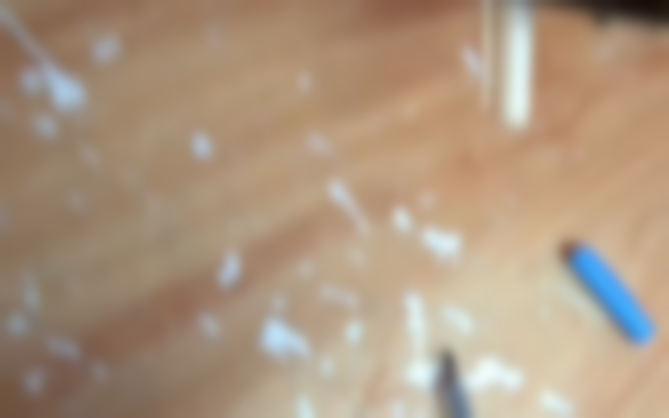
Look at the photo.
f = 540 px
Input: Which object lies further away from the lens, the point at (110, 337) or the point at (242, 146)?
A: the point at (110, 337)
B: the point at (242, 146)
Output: B
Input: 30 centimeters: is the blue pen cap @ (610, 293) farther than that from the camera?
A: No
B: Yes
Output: A
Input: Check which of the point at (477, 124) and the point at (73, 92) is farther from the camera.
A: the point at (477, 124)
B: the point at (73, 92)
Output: A
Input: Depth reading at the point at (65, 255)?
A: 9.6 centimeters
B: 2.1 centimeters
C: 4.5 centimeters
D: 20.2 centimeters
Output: D
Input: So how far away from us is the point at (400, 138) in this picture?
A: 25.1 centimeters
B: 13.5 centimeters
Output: A
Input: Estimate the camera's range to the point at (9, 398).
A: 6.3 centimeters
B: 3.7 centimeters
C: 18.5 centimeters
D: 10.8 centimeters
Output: C
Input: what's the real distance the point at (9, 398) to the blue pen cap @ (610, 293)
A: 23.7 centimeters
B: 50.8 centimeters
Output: A
